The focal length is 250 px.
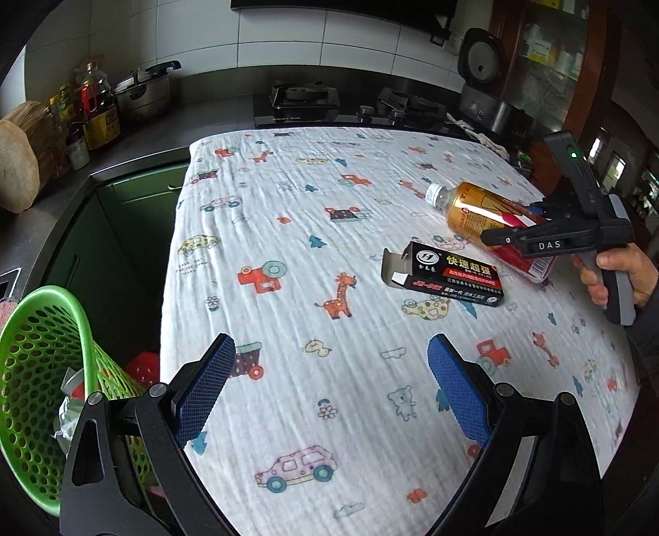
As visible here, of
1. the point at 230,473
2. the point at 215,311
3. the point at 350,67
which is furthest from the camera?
the point at 350,67

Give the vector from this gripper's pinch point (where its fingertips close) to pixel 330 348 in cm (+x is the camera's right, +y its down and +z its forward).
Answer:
(-0.1, 2.8, 5.8)

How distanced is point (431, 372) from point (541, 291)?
0.218 meters

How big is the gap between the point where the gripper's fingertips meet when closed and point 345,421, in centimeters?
7.6

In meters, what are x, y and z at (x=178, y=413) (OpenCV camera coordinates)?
(-0.048, 0.046, 0.059)

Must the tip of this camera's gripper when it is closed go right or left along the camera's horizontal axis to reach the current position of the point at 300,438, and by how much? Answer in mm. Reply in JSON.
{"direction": "left", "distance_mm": 21}

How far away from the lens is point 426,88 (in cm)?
94.8

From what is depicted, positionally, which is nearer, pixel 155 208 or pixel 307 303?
pixel 307 303

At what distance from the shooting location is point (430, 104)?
29.90 inches

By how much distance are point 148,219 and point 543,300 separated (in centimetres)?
82.5

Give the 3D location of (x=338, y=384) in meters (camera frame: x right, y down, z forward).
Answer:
(0.005, 0.085, 0.170)

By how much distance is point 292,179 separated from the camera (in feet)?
1.110

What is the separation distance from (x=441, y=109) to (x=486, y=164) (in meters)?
0.423

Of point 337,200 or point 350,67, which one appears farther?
point 350,67

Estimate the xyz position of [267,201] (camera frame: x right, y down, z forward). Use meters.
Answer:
(-0.080, -0.081, 0.300)

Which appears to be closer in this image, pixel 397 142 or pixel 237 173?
pixel 237 173

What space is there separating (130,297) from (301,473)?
2.376 ft

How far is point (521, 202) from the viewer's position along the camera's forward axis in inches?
16.10

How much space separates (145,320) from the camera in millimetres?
635

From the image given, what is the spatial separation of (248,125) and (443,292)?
56.8 cm

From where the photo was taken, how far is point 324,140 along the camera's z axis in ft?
1.481

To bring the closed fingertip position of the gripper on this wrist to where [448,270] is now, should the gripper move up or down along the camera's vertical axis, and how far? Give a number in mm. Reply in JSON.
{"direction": "up", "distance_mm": 31}

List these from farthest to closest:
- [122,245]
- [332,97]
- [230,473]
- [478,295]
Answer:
1. [332,97]
2. [122,245]
3. [478,295]
4. [230,473]

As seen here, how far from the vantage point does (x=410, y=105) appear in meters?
0.726

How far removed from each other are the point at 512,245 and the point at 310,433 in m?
0.257

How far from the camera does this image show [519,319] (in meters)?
0.221

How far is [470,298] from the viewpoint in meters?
0.225
